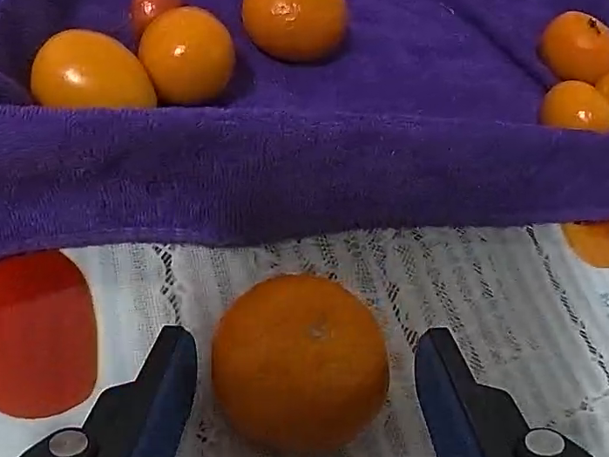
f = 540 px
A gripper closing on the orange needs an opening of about 0.04 m.
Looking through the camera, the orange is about 0.10 m away.
